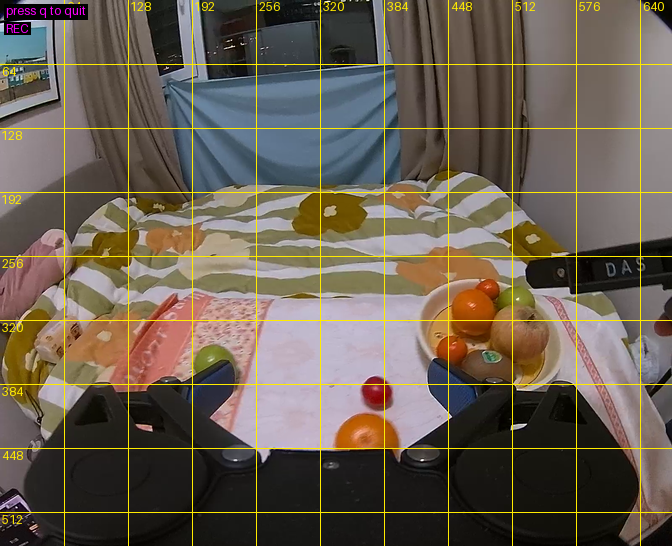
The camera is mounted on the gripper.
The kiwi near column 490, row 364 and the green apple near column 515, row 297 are 12.2 cm apart.
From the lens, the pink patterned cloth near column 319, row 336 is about 41.1 cm away.
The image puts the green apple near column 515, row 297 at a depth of 36.0 cm.
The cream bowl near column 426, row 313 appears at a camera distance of 39.4 cm.
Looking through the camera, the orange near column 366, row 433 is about 25.1 cm away.
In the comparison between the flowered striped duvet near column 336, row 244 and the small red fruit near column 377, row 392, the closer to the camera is the small red fruit.
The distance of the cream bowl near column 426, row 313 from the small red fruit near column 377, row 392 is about 13.5 cm.
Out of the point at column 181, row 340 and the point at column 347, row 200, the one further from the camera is the point at column 347, row 200.
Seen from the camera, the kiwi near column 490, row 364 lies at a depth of 29.3 cm.
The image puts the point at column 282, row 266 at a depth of 88.8 cm.
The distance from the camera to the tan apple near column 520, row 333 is 29.6 cm.
